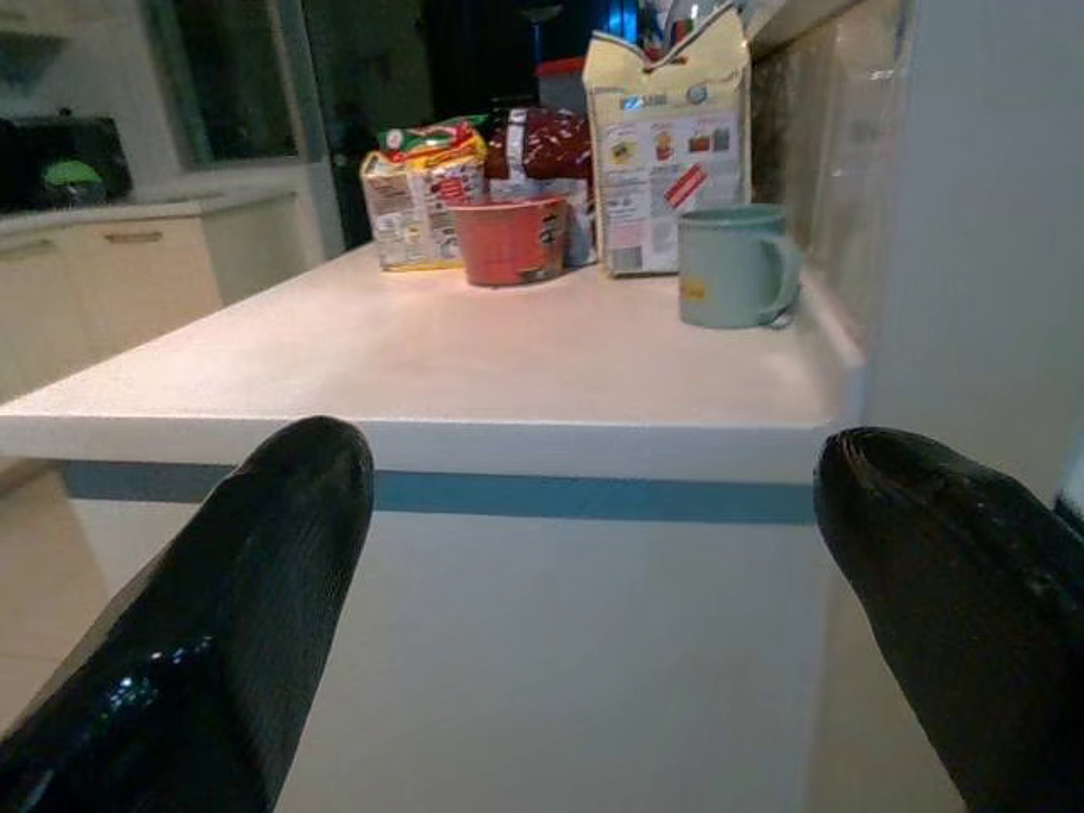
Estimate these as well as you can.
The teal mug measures 3.5 in across.
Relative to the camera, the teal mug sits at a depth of 19.6 in.
